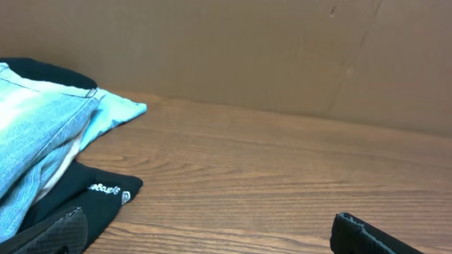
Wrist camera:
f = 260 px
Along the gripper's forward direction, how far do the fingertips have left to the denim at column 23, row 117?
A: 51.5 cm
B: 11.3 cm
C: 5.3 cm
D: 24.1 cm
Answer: D
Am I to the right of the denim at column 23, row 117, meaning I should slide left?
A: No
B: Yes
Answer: B
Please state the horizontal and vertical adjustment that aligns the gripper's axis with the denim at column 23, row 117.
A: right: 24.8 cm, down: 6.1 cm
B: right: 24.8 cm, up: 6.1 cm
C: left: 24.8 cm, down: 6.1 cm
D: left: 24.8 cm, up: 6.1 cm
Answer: C
